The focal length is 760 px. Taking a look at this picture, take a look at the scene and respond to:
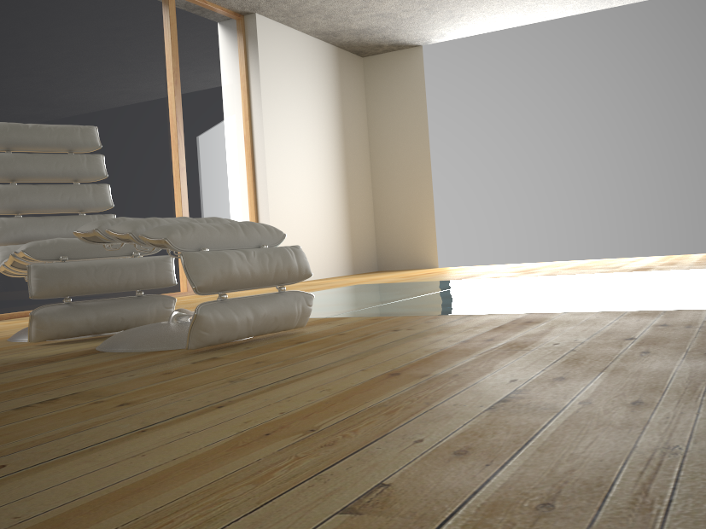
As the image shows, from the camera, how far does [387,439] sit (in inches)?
43.0

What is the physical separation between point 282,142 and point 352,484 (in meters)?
6.28

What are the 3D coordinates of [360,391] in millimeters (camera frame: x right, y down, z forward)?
(15, 244, 1473)

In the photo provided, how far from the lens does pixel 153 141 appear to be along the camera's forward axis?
5.68 m

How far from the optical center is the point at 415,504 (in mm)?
815

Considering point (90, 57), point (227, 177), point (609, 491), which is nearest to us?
point (609, 491)

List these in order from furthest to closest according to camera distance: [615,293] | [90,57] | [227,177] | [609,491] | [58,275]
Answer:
[227,177]
[90,57]
[615,293]
[58,275]
[609,491]

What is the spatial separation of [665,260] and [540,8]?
2717 millimetres

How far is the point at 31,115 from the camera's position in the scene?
472 centimetres

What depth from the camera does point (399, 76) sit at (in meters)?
8.36

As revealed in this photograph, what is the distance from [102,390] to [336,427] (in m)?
0.74

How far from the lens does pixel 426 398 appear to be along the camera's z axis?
1364 mm

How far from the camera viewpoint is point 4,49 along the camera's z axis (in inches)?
180

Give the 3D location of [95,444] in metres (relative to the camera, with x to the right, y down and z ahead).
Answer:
(-0.40, 0.28, 1.19)

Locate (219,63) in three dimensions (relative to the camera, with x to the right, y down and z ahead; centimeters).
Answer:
(-115, -173, 645)

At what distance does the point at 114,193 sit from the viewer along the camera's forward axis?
5.32m

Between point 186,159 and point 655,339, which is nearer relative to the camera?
point 655,339

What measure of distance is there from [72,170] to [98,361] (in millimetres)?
1597

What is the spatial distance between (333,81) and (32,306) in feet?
14.1

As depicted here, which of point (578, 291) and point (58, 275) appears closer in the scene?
point (58, 275)

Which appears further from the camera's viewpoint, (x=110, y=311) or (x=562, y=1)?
(x=562, y=1)

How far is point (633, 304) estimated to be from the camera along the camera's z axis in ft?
9.13

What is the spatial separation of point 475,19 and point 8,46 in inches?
176
